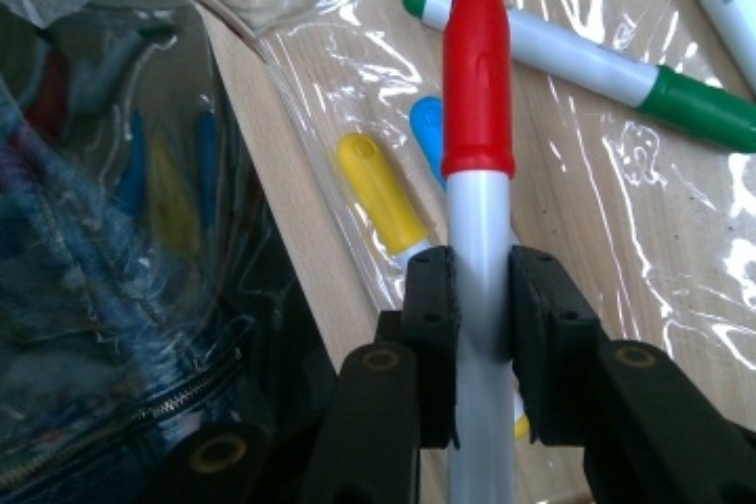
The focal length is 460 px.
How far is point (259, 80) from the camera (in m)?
0.176
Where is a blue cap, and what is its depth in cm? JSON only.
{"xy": [427, 120], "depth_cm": 16.5}
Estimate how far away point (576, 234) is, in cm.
17.7
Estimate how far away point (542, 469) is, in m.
0.198
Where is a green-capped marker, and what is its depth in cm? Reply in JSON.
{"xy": [700, 103], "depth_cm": 15.2}
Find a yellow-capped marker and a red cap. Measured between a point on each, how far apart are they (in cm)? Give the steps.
Yellow-capped marker: pixel (376, 190), depth ~ 17.0 cm
Red cap: pixel (477, 89), depth ~ 10.7 cm
Offset across the image ~ 3.6 cm
Depth offset = 17.0 - 10.7 = 6.3 cm
Distance = sqrt(offset across the image**2 + depth offset**2) = sqrt(3.6**2 + 6.3**2) = 7.3 cm
